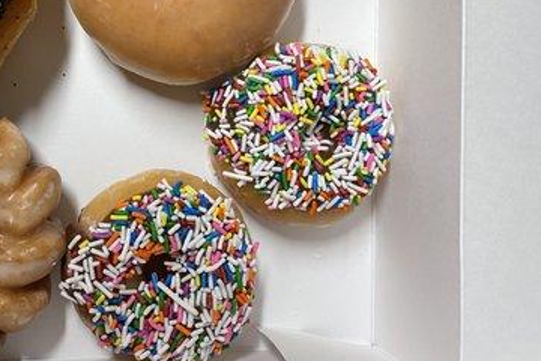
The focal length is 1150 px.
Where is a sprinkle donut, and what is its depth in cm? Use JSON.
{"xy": [163, 268], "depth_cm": 43.7}
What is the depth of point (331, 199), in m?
0.448
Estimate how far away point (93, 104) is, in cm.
46.1
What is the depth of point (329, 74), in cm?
44.6
